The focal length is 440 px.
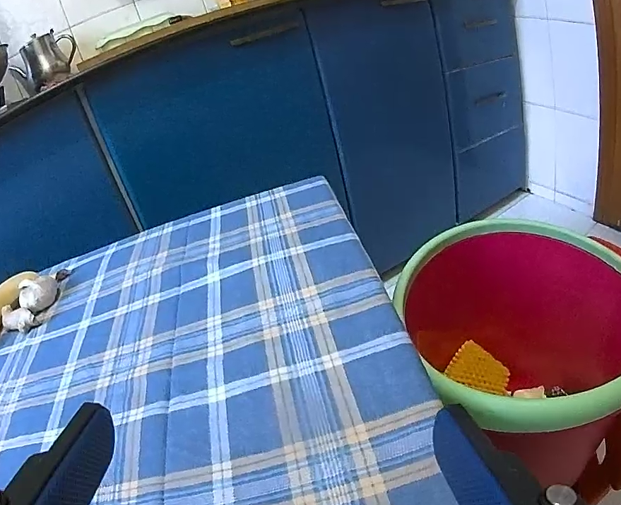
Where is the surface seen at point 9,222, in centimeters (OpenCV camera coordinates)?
(-54.1, -6.6, 64.8)

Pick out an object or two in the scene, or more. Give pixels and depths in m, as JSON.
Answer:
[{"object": "trash bin", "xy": [529, 317], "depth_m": 0.445}]

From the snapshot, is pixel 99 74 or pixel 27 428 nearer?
pixel 27 428

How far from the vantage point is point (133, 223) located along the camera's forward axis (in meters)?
0.79

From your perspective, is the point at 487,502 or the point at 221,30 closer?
the point at 487,502

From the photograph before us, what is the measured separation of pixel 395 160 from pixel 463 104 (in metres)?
0.30

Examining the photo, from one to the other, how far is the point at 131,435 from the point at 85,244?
57.7 centimetres

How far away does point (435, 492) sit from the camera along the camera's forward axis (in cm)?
19.9

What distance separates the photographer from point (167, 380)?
0.32m

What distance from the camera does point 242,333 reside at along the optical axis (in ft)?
1.14

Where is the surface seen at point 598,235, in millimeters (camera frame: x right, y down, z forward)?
(919, -74, 1160)

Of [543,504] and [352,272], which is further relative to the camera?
[352,272]

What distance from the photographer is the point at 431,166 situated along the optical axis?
1149 millimetres

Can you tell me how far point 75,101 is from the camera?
2.119ft

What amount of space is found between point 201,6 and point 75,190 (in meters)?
0.78

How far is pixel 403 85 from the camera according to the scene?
100.1 cm

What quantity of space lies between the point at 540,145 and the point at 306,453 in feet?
4.68

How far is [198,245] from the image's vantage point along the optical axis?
0.49 meters
